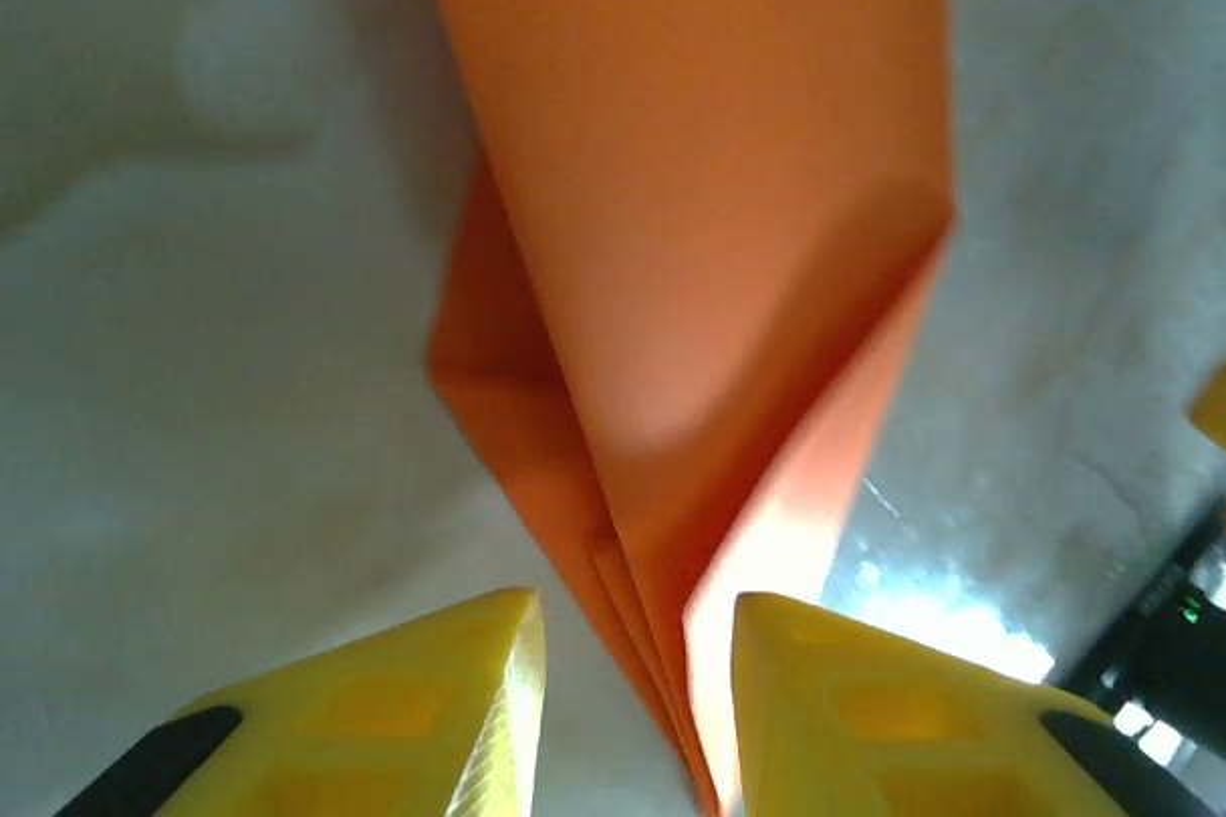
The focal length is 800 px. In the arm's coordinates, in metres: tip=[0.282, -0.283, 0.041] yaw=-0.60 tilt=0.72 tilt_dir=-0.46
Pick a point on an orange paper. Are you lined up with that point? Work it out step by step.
Orange paper: pixel (696, 35)
Spot straight below the gripper: (525, 538)
Offset right in the picture: about 0.027 m
Offset up in the picture: about 0.066 m
Picture right, in the arm's axes = (cos(yaw), sin(yaw)) = (cos(-0.60), sin(-0.60)) = (0.825, -0.565)
Picture up, in the arm's axes = (-sin(yaw), cos(yaw)) = (0.565, 0.825)
Move = offset right * picture right + offset up * picture up = 0.027 * (0.825, -0.565) + 0.066 * (0.565, 0.825) = (0.060, 0.039) m
Goal = tip + move = (0.282, -0.283) + (0.060, 0.039) = (0.342, -0.244) m
Length of the move = sqrt(0.060^2 + 0.039^2) = 0.072 m
Lined up (within 0.02 m)? 0.072 >= 0.02, so no
